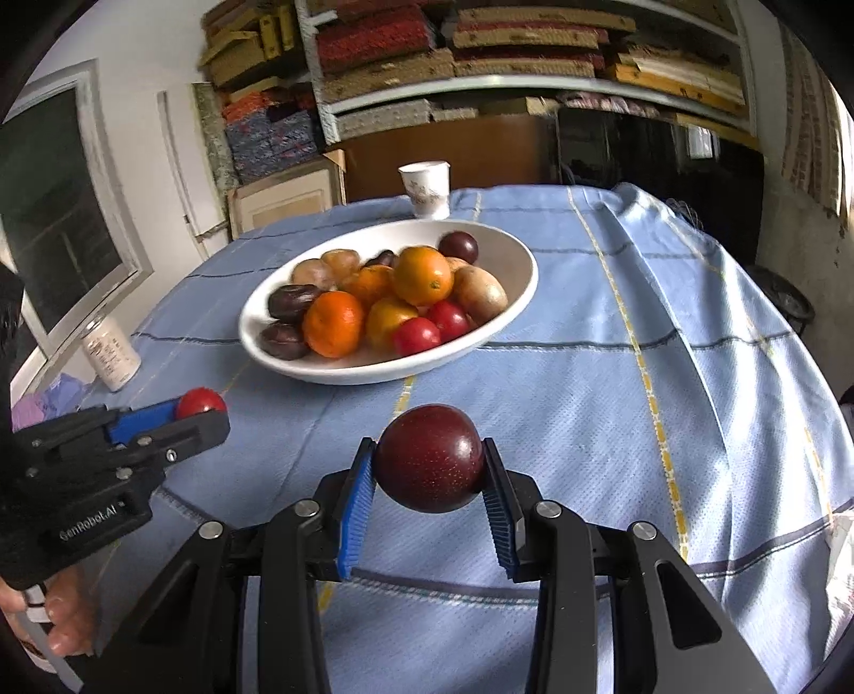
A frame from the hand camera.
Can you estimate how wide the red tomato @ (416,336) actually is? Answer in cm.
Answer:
approx. 2.8 centimetres
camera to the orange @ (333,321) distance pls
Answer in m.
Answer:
approx. 0.207 metres
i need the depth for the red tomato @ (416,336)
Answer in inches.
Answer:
approx. 7.4 inches
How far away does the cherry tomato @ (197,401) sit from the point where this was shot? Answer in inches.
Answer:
approx. 5.4 inches
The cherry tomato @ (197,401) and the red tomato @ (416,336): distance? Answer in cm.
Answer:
approx. 12.7 centimetres
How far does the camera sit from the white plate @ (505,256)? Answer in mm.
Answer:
approx. 286 millimetres
